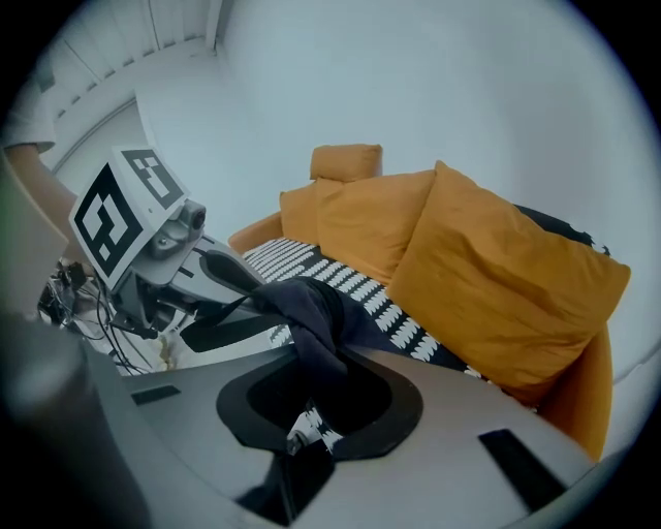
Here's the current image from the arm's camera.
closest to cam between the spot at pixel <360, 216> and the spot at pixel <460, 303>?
The spot at pixel <460, 303>
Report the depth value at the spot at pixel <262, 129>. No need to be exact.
Around 1047 mm
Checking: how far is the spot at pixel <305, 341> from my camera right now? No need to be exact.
Around 90 mm
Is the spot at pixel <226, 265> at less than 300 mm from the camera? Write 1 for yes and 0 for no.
1
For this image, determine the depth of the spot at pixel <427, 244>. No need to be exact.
Around 302 mm
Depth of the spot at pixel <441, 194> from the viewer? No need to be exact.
Around 262 mm
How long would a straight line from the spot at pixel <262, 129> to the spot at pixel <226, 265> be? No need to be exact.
Around 1553 mm
